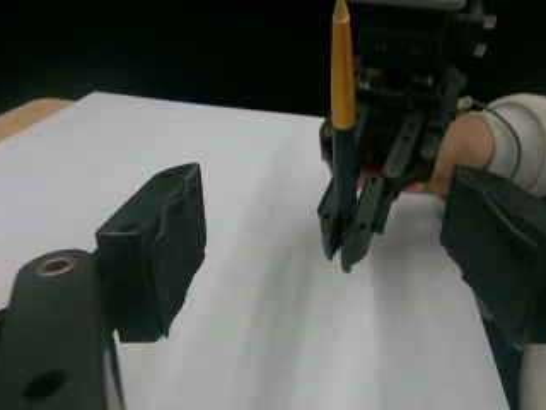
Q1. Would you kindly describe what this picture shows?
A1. Two dark gripper jaws are open in the foreground over a white surface, while a person's hand behind them works another dark gripper holding an upright yellow and dark blue writing tool.

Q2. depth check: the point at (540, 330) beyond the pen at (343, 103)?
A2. no

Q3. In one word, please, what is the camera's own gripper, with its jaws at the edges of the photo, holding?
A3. Nothing

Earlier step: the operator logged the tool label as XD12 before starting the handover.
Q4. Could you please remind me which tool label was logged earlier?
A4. It was XD12.

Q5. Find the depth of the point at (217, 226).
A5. 33.1 centimeters

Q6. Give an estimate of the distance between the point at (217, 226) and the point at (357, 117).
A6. 16.5 centimeters

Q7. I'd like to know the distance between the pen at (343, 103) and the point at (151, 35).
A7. 105.6 centimeters

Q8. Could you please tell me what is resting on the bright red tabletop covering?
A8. The covering is white, not red.

